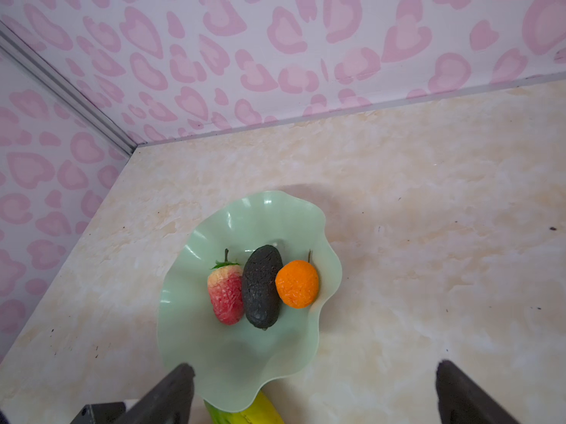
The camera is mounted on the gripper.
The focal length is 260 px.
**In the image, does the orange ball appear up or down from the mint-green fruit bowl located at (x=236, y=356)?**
Up.

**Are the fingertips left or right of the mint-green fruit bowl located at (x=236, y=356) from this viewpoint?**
Right.

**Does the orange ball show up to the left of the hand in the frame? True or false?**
True.

